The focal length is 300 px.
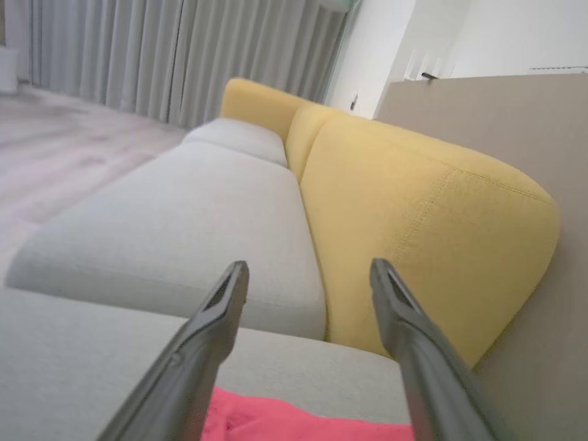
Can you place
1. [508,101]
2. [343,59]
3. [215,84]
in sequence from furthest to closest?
[215,84] > [343,59] > [508,101]

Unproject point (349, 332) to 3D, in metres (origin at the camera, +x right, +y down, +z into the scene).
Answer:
(0.104, 0.211, 0.551)

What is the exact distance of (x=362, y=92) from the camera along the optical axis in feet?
6.483

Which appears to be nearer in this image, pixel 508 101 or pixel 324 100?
pixel 508 101

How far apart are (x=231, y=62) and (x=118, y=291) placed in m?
3.236

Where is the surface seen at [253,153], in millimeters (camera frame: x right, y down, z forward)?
(-208, -341, 1588)

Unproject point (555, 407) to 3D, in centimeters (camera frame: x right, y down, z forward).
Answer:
(42.8, 30.3, 43.9)

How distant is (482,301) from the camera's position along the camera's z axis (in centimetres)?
49.6

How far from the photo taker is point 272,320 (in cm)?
53.0

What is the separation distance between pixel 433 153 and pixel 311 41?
3.160 metres

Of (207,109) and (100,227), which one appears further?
(207,109)

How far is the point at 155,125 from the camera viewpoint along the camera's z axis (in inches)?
120.28

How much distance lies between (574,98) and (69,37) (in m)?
3.960

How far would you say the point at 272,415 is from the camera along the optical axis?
225 mm

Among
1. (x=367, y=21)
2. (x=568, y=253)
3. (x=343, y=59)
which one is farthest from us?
(x=343, y=59)

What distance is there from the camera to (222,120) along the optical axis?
89.97 inches

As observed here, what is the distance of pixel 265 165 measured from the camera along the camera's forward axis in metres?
1.340

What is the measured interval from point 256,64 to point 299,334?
10.682 ft

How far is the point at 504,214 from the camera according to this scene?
45.1cm

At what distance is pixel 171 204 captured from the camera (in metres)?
0.695

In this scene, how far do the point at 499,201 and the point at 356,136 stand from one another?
1.669 ft

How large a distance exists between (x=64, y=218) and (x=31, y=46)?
3.663 m

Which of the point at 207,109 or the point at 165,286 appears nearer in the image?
the point at 165,286
